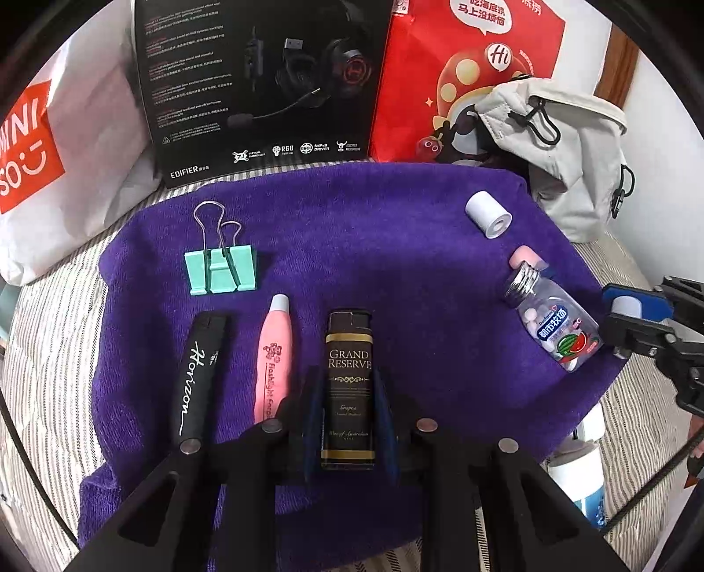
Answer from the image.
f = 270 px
Find the depth of the plush purple towel at pixel (396, 273). (Unit: metres) Digits only. 0.169
Need depth of the spot at (328, 89) from the camera. (Unit: metres) Digits only. 0.180
So how far away from us is the spot at (343, 343) in this picture? (Unit: metres) Digits only. 0.126
Estimate how far from the lens the spot at (298, 141) is. (Unit: metres) Digits only. 0.217
